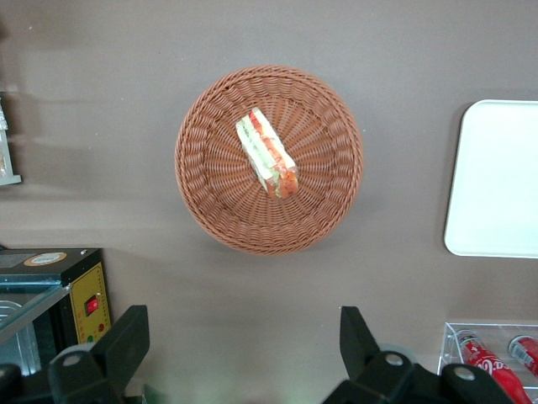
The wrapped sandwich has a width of 2 inches.
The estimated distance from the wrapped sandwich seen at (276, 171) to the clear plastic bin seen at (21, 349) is 18 inches.
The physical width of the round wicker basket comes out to 11 inches.
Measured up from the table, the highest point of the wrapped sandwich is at 5 inches.
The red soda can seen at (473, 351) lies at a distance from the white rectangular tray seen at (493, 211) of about 10 inches.
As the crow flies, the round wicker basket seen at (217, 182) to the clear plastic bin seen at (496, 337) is 23 inches.
